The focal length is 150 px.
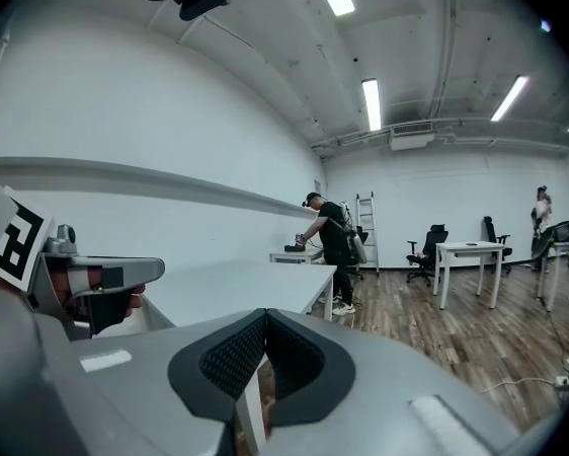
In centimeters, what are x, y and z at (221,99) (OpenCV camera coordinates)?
(-65.0, -141.1, 132.0)

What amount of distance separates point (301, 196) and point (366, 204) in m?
1.806

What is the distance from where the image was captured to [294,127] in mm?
2742

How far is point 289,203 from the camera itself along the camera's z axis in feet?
7.271

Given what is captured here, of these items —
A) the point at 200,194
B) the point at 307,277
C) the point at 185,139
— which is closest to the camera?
the point at 307,277

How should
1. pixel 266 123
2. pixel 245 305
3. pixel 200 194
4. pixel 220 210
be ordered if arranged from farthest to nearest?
pixel 266 123 → pixel 220 210 → pixel 200 194 → pixel 245 305

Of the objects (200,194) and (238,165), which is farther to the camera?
(238,165)

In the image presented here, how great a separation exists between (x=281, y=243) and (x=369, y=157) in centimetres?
312.4

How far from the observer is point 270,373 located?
80.5 cm

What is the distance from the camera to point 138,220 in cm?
77.1

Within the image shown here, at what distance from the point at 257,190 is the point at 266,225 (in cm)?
50.8

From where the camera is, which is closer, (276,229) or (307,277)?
(307,277)

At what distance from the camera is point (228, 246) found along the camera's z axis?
1.420 metres

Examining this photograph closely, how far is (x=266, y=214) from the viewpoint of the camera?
2.011 metres

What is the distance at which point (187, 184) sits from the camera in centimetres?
112.1

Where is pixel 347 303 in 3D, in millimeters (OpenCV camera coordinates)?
(782, 900, 1683)

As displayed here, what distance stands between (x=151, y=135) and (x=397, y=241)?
4.239m

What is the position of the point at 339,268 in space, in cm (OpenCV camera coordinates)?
(66.8, 47.3, 176.9)

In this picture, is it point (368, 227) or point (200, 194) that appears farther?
point (368, 227)

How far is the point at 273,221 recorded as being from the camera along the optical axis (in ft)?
6.992

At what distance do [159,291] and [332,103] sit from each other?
11.123 feet

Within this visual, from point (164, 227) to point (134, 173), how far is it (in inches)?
17.53

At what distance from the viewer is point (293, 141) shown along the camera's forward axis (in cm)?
264.0
